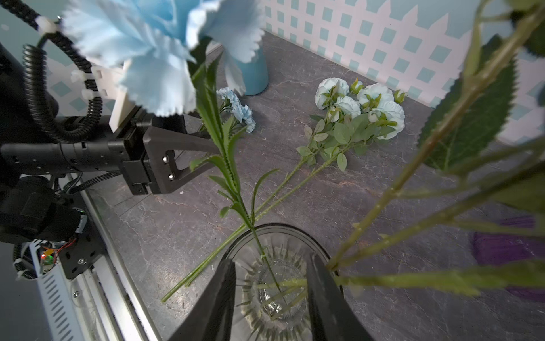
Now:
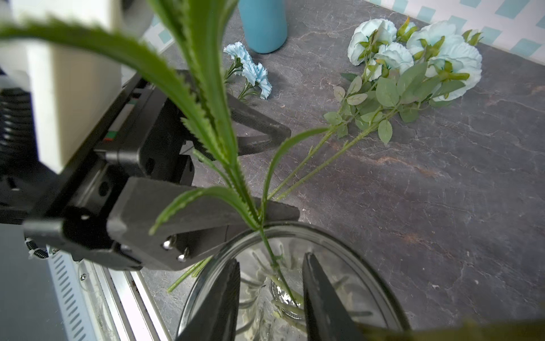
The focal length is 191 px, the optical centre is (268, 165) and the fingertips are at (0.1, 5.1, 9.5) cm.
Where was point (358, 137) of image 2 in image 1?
[322, 166]
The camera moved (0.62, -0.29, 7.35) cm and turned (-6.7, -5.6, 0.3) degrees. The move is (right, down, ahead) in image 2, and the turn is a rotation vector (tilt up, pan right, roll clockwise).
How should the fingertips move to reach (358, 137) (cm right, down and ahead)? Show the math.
In image 1: (322, 166)
Lens distortion: small
With the camera's turn undone = (322, 166) rotated by (6.7, 5.6, -0.3) degrees = (343, 143)
Disparity in x = 343 - 358 = -15 px
Pixels from centre = 343 - 268 = 75 px
Depth = (focal length * move right - pixels from centre * move ahead) / disparity = (191 * 0.62 - 75 * 7.35) / (-15) = (118.42 - 551.25) / (-15) = -432.83 / (-15) = 28.9 cm
Right of the camera: about 13.7 cm
Down from the camera: about -3.9 cm
Offset = (right, down, depth) - fingertips = (13.7, -3.9, 28.9) - (0.1, 5.1, 9.5) = (13.6, -9.0, 19.4) cm
Between the fingers? no
